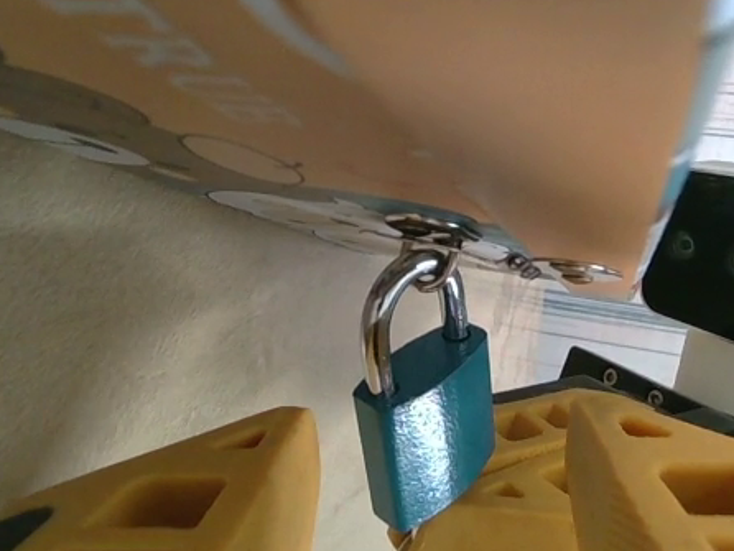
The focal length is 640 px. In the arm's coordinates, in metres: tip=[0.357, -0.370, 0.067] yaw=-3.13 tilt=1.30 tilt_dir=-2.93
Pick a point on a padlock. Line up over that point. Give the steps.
Padlock: at (423, 425)
Where the gripper would land: (382, 418)
Error right in the image: about 0.003 m
Error up in the image: about -0.002 m
Image right, in the arm's axes = (cos(yaw), sin(yaw)) = (cos(-3.13), sin(-3.13)) = (-1.000, -0.012)
Image up, in the arm's axes = (-sin(yaw), cos(yaw)) = (0.012, -1.000)
Move = error right * image right + error up * image up = 0.003 * (-1.000, -0.012) + (-0.002) * (0.012, -1.000) = (-0.003, 0.002) m
Target = tip + move = (0.357, -0.370) + (-0.003, 0.002) = (0.354, -0.368) m
Distance to move = sqrt((-0.003)^2 + 0.002^2) = 0.004 m
Lined up to begin with (within 0.02 m)? 0.004 < 0.02, so yes
